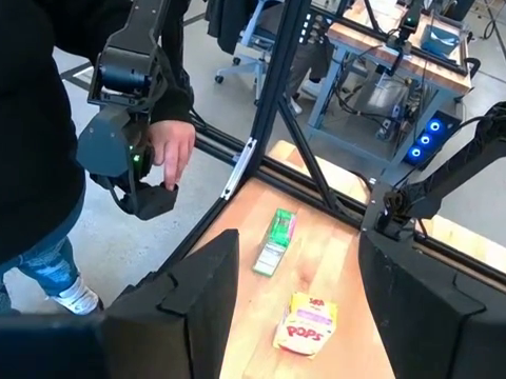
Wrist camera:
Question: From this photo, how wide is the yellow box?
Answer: Around 7.5 centimeters.

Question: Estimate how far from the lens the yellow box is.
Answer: Around 51.5 centimeters.

